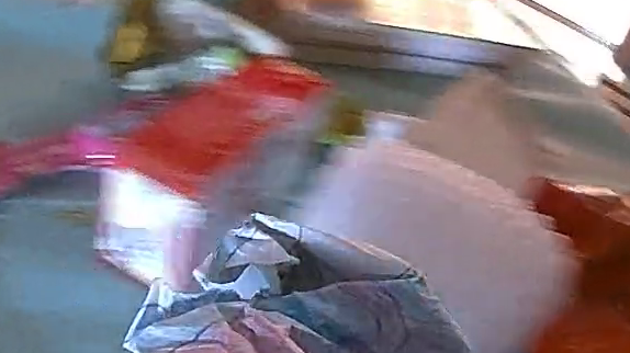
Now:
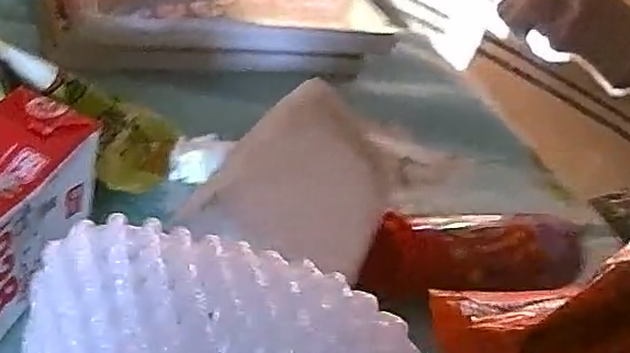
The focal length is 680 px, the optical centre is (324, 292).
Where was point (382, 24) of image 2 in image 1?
[525, 40]
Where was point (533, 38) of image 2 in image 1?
out of view
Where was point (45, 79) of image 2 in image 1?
[272, 51]
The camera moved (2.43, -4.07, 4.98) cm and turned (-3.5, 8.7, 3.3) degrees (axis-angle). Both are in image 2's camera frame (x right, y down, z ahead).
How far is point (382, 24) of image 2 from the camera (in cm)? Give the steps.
In image 1: (525, 40)
Lens distortion: too large to triangulate
Estimated depth ≈ 31.6 cm
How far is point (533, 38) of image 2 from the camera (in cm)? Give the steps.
In image 1: out of view, so can't triangulate
Estimated depth ≈ 183.4 cm
